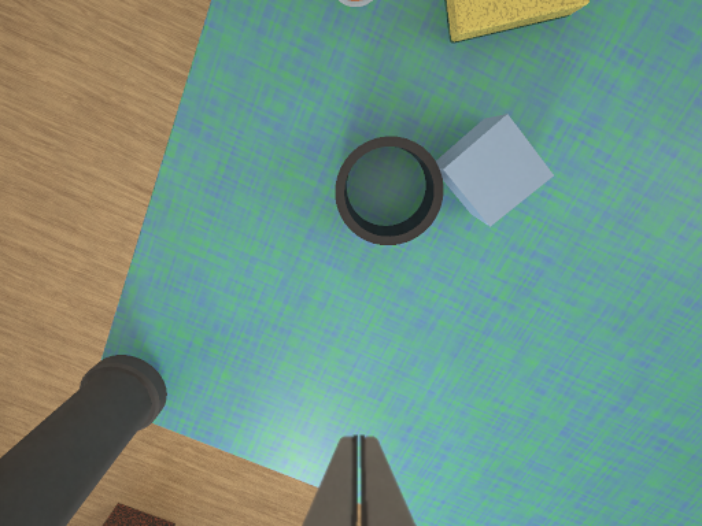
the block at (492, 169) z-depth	12 inches.
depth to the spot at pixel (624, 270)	16 inches.
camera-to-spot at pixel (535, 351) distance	17 inches.
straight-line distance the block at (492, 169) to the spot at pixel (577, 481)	16 inches.
